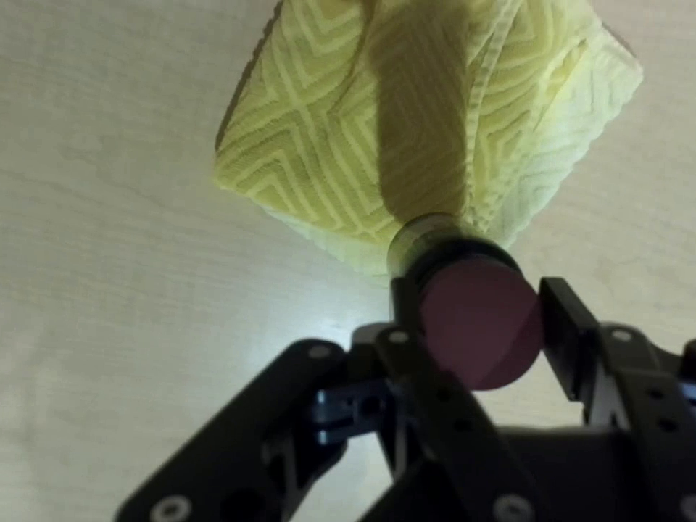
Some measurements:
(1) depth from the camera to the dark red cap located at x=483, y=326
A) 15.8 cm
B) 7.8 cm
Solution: A) 15.8 cm
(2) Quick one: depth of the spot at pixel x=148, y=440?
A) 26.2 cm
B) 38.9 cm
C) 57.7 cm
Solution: B) 38.9 cm
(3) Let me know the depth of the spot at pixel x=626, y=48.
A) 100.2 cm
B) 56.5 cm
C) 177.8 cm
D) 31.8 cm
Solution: D) 31.8 cm
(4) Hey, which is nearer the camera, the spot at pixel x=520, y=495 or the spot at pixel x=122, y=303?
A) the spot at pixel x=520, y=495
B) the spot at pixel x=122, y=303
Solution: A) the spot at pixel x=520, y=495
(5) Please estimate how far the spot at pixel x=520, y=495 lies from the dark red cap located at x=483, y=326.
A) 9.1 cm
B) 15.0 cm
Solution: A) 9.1 cm
